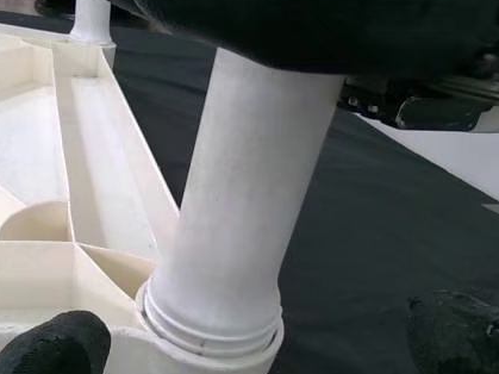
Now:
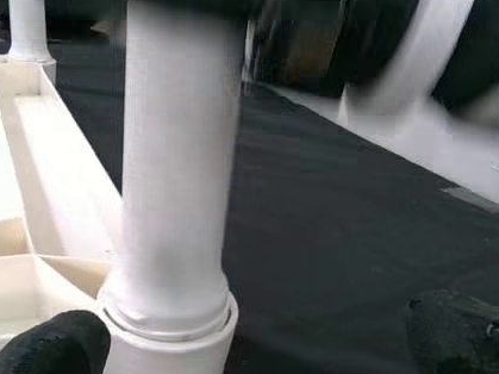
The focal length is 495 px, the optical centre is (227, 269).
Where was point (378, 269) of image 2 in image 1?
[418, 285]
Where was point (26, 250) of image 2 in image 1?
[67, 237]
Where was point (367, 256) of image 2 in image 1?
[407, 270]
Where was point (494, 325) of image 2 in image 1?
on the gripper
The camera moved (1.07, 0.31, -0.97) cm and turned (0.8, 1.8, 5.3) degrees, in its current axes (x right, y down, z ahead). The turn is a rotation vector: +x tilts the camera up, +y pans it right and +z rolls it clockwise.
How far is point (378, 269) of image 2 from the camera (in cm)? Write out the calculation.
Same point in image 1: (418, 285)
Lens distortion: small
With the camera's turn undone = (418, 285) rotated by (-0.8, -1.8, -5.3) degrees = (401, 275)
Shift in x = 401 - 378 = 23 px
Pixels from centre = 401 - 227 = 174 px
Depth = (focal length * move right - pixels from centre * move ahead) / shift = (495 * 1.07 - 174 * (-0.97)) / 23 = (529.65 - (-168.78)) / 23 = 698.43 / 23 = 30.4 cm
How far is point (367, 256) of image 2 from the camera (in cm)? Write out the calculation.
Same point in image 1: (407, 270)
Lens distortion: small
With the camera's turn undone = (407, 270) rotated by (-0.8, -1.8, -5.3) degrees = (389, 261)
Shift in x = 389 - 367 = 22 px
Pixels from centre = 389 - 227 = 162 px
Depth = (focal length * move right - pixels from centre * move ahead) / shift = (495 * 1.07 - 162 * (-0.97)) / 22 = (529.65 - (-157.14)) / 22 = 686.79 / 22 = 31.2 cm
